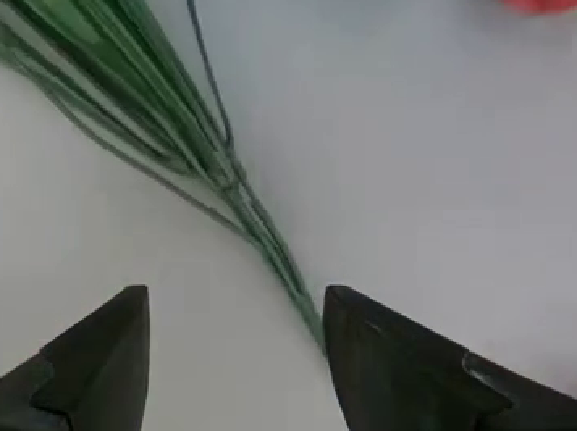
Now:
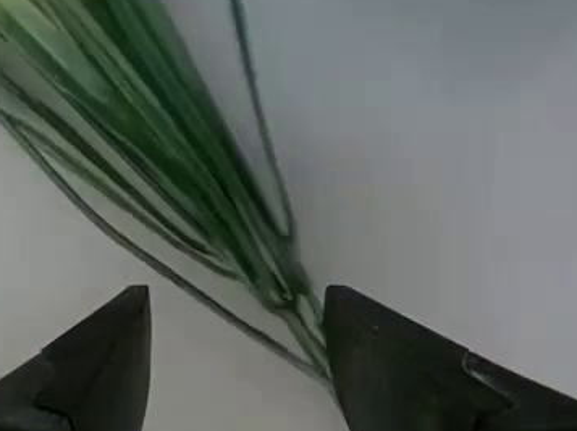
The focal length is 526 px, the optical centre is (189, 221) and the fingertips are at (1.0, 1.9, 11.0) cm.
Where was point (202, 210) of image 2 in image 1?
[169, 125]
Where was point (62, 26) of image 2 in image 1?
out of view
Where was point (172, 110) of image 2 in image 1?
[143, 43]
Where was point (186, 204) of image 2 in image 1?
[157, 120]
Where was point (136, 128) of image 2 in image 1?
[118, 59]
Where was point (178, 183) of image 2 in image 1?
[150, 100]
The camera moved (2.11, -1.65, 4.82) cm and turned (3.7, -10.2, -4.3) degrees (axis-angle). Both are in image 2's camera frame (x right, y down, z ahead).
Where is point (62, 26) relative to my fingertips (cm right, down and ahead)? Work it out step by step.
In image 1: out of view, so can't triangulate
Estimated depth ≈ 11.7 cm
Right of the camera = (x - centre x) × depth / focal length = (62 - 189) × 11.7 / 526 = -2.8 cm
Down from the camera = (y - centre y) × depth / focal length = (26 - 221) × 11.7 / 526 = -4.3 cm
From the fingertips = (right, down, depth) - fingertips = (-2.8, -4.3, 11.7) - (1.0, 1.9, 11.0) = (-3.8, -6.2, 0.7) cm
Between the fingers? no
